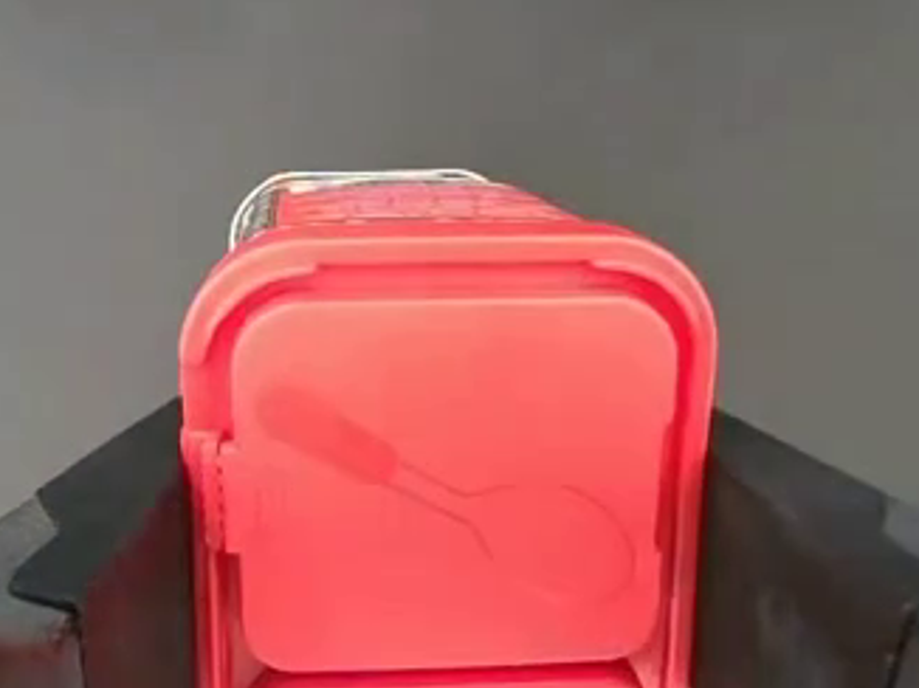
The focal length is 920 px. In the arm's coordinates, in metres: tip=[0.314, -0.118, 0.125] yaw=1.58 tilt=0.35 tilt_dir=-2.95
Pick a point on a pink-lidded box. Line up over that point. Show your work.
Pink-lidded box: pixel (441, 480)
Spot straight below the gripper: (427, 440)
Gap right in the picture ≈ 0.001 m
Gap up in the picture ≈ 0.002 m
Picture right, in the arm's axes = (cos(yaw), sin(yaw)) = (cos(1.58), sin(1.58)) = (-0.009, 1.000)
Picture up, in the arm's axes = (-sin(yaw), cos(yaw)) = (-1.000, -0.009)
Move = gap right × picture right + gap up × picture up = 0.001 × (-0.009, 1.000) + 0.002 × (-1.000, -0.009) = (-0.002, 0.001) m
Target = tip + move = (0.314, -0.118) + (-0.002, 0.001) = (0.312, -0.117) m
Distance to move = √((-0.002)² + 0.001²) = 0.002 m
Already lined up (within 0.02 m)? 0.002 < 0.02, so yes
